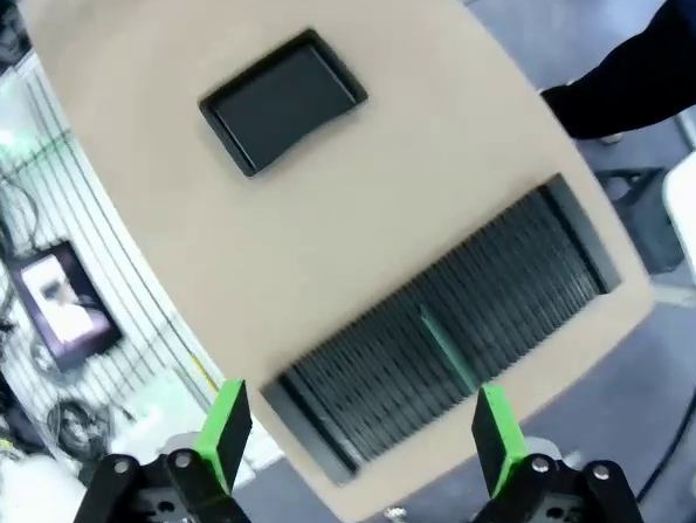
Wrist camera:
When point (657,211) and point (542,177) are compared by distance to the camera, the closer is point (542,177).
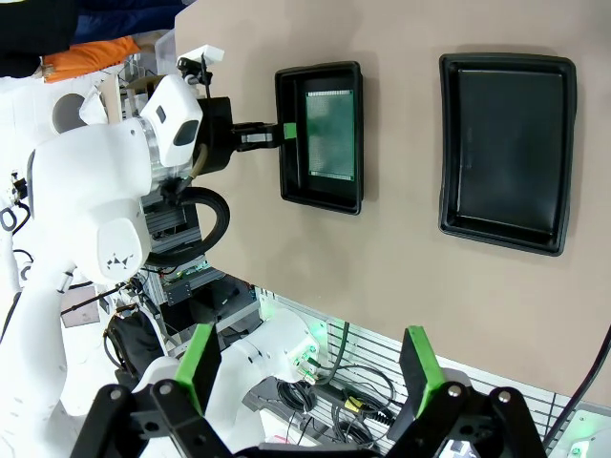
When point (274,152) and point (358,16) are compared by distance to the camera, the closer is point (358,16).
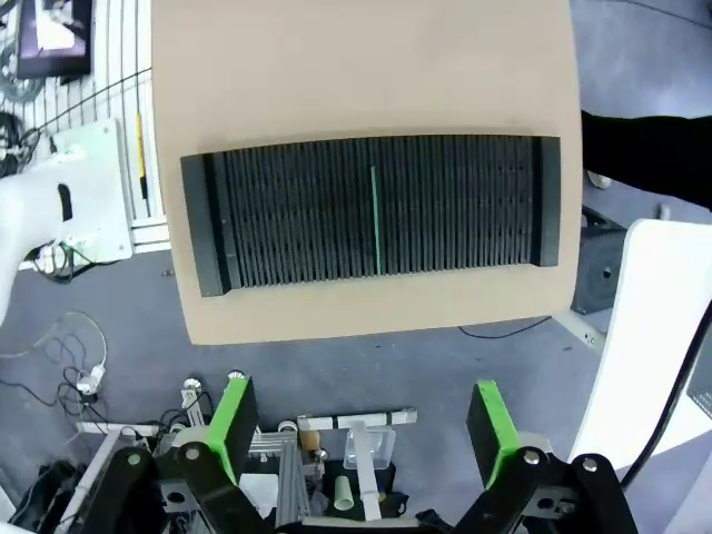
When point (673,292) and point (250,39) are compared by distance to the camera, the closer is point (250,39).
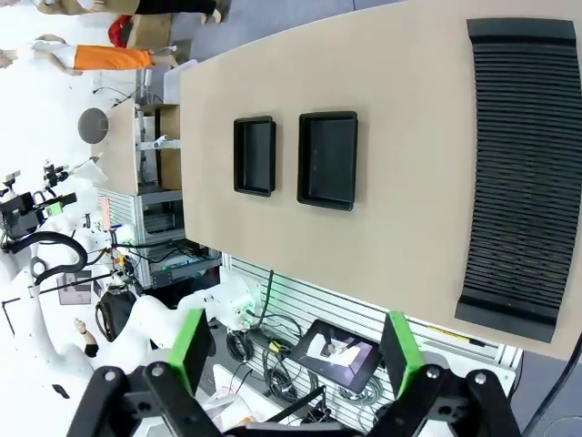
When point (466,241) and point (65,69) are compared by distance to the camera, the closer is point (466,241).
